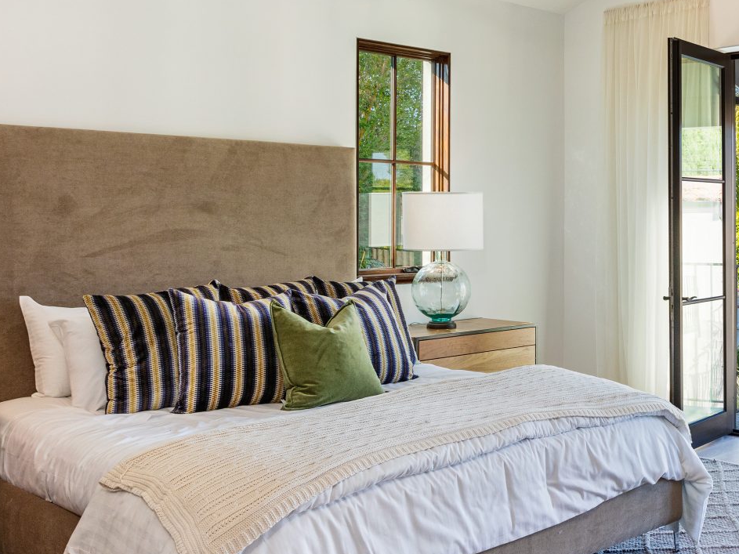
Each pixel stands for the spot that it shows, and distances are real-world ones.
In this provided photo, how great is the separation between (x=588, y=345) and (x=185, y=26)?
2831 mm

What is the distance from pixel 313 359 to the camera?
3.62 metres

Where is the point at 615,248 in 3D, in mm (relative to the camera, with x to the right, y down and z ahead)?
(1416, -164, 5631)

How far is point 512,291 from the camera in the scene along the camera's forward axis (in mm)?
5803

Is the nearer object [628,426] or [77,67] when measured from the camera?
[628,426]

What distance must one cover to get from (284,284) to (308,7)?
4.58 ft

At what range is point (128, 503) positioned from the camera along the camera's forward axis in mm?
2797

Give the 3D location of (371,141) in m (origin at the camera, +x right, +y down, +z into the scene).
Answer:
(0.04, -0.71, 5.37)

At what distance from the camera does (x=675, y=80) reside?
4.67 m

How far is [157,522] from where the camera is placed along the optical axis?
2.64 metres

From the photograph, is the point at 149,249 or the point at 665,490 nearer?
the point at 665,490

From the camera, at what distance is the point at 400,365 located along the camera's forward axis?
4058 mm

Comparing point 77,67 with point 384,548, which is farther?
point 77,67

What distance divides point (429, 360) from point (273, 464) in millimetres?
2129

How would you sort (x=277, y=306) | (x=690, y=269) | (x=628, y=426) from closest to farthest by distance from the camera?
(x=628, y=426), (x=277, y=306), (x=690, y=269)

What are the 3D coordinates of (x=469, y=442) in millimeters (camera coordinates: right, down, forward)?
(296, 471, 2894)

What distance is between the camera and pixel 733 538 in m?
3.58

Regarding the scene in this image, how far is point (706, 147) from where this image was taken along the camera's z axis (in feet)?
16.4

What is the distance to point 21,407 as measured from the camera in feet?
12.8

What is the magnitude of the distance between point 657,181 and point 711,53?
780mm

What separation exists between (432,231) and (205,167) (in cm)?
109

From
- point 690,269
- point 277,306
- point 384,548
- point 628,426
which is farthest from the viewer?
point 690,269

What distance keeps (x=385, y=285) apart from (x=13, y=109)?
1565 millimetres
